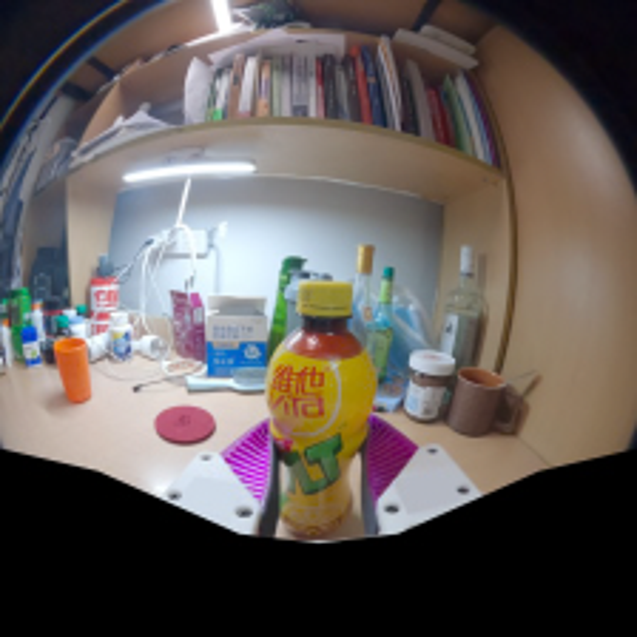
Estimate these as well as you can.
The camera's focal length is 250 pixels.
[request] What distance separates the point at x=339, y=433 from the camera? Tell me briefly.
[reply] It's about 96 mm away.
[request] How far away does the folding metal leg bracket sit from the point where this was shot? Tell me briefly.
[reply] I don't see any folding metal leg bracket in this image.
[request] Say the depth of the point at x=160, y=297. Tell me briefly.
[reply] About 670 mm.
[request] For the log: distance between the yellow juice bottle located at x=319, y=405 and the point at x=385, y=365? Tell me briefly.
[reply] 432 mm
